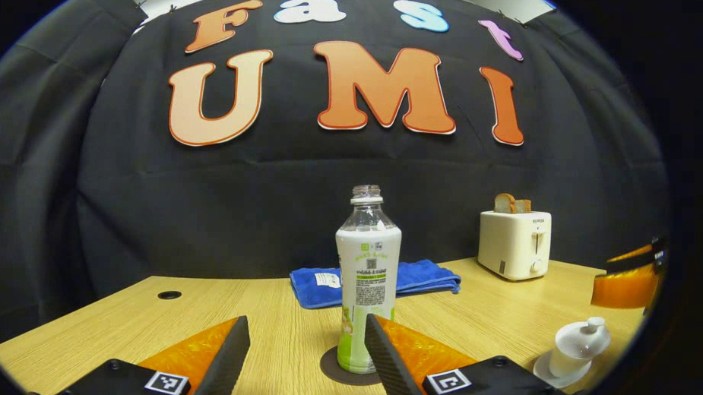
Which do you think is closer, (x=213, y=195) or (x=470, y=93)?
(x=213, y=195)

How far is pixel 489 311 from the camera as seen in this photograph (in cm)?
34.7

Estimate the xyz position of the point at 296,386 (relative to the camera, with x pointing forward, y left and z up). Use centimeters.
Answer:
(18.1, 4.7, -22.8)

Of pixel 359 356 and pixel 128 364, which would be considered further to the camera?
pixel 359 356

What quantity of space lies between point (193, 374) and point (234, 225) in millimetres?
562

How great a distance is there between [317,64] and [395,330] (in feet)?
2.25

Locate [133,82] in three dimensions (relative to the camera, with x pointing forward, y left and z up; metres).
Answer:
(0.484, 0.697, 0.486)

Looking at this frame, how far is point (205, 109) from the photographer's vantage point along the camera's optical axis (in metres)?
0.54

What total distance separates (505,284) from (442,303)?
199mm

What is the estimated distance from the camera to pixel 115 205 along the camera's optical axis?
472 millimetres

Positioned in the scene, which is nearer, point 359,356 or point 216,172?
point 359,356

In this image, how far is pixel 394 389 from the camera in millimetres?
75

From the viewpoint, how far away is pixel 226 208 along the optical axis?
0.56m

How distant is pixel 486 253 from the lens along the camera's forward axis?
0.60 m

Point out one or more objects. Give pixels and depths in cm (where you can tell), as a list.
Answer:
- dark coaster (334,370): 21.7 cm
- water bottle (367,282)
- teacup (572,350)

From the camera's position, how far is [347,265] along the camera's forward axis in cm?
21.2

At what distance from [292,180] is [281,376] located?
0.48m

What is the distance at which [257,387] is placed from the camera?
0.17m
